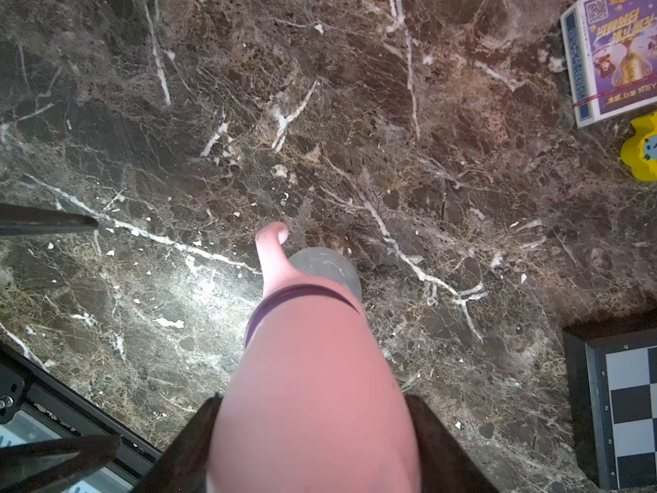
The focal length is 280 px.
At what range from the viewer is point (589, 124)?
0.844ft

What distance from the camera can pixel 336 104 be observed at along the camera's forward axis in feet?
0.857

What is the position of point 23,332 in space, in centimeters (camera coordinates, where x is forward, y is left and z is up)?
(29.0, 35.1, -9.1)

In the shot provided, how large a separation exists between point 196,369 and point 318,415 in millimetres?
287

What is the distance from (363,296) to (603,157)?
24.3 centimetres

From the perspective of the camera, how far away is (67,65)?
0.841 ft

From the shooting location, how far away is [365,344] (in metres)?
0.086

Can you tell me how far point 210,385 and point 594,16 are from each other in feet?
1.523

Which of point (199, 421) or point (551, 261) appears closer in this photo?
point (199, 421)

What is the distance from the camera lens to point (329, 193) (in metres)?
0.271

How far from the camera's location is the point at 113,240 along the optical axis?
277mm

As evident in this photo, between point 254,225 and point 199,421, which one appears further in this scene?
point 254,225

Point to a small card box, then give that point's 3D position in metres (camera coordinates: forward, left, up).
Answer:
(623, 55), at (0.239, -0.231, 0.140)

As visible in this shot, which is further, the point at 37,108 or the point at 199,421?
the point at 37,108

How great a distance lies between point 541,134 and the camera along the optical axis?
10.41 inches

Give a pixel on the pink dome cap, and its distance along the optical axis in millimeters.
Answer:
(315, 376), 70 millimeters

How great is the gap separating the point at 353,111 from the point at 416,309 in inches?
7.44

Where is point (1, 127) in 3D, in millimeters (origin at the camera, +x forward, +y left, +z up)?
(263, 338, 114)

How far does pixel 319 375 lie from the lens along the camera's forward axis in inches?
2.76
